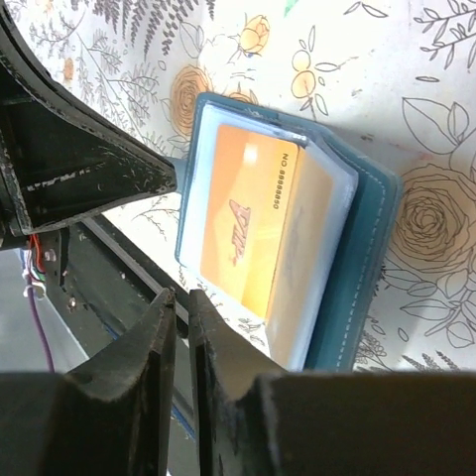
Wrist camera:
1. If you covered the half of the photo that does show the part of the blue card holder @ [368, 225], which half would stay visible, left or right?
left
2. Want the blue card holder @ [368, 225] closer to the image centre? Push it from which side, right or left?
right
